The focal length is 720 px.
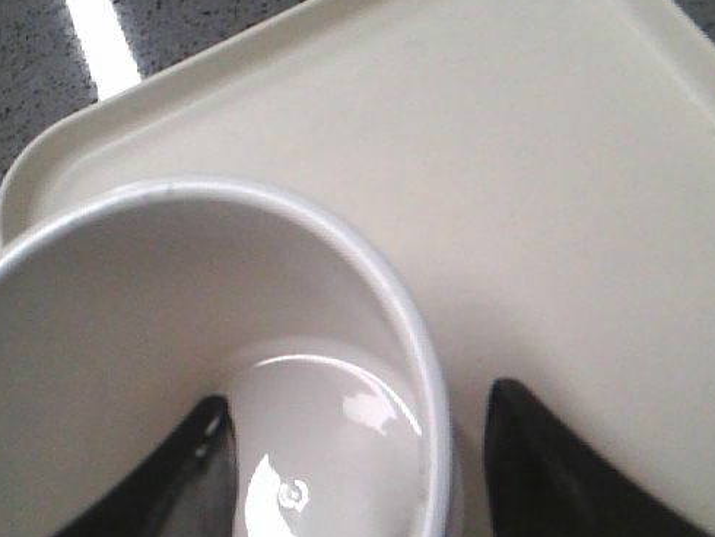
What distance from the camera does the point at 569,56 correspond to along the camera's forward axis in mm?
230

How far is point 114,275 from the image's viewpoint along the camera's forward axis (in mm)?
138

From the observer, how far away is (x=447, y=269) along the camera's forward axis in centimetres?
21.1

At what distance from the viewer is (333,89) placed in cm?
24.5

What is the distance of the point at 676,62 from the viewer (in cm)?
21.8

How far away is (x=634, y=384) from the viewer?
18.8 cm

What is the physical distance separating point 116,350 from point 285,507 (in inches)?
2.54

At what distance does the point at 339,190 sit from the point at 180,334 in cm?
8.3

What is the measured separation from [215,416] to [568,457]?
0.158ft

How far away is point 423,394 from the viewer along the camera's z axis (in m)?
0.10

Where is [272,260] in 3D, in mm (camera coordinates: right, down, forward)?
(-17, -2, 144)

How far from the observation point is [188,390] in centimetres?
18.0

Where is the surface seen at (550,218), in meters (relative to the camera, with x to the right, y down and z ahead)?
(0.056, -0.015, 0.210)

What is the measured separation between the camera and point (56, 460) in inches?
5.68

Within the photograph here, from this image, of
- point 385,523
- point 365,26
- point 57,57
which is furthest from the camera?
point 57,57

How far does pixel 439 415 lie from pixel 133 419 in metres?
0.09

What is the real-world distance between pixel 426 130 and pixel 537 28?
5.1 cm

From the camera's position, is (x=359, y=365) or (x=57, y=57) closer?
(x=359, y=365)

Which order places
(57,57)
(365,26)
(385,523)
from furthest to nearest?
(57,57) → (365,26) → (385,523)

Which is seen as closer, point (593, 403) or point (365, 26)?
point (593, 403)

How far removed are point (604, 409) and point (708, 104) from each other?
96 millimetres

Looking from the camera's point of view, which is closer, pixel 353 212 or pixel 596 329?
pixel 596 329

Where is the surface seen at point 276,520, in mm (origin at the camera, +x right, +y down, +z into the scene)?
(-21, 64, 186)
